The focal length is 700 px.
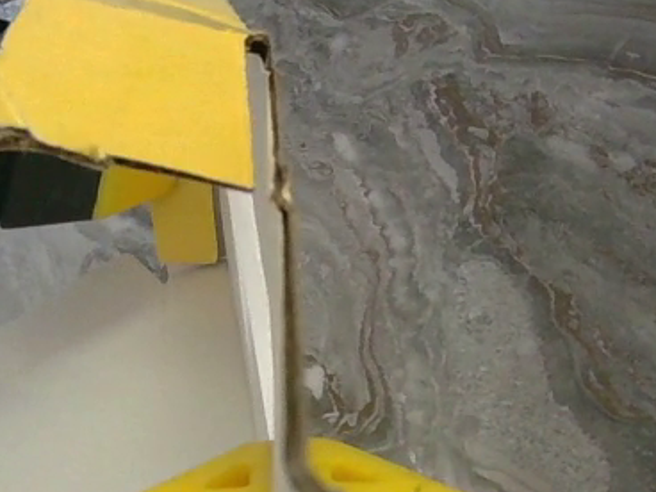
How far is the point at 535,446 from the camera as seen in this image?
37.4 centimetres

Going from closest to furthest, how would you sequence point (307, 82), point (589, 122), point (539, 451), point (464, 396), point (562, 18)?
point (539, 451)
point (464, 396)
point (589, 122)
point (562, 18)
point (307, 82)

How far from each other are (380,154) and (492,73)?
10.1 cm

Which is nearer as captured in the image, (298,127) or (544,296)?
(544,296)

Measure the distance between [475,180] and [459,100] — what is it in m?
0.073

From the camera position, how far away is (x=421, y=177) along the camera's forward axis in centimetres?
48.3

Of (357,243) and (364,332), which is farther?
(357,243)

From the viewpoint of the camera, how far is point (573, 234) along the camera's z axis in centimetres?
42.7

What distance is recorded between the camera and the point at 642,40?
0.482 metres

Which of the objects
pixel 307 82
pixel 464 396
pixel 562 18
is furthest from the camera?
pixel 307 82

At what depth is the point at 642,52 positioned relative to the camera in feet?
1.566

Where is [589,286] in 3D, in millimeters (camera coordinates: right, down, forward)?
(148, 22, 408)

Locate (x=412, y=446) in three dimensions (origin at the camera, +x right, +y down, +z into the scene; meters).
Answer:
(0.046, 0.110, 0.393)

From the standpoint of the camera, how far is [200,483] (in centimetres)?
7.9

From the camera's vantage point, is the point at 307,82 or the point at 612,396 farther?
the point at 307,82

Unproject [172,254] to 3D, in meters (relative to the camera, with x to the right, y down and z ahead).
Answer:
(-0.069, 0.003, 0.303)

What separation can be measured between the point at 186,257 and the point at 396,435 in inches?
6.74

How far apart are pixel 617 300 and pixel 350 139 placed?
0.218 m

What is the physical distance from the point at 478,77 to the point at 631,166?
0.426 ft

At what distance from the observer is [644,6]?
0.496 m

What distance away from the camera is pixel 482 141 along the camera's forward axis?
0.482 m

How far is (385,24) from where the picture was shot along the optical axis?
1.872 feet

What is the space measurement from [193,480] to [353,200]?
1.364 ft
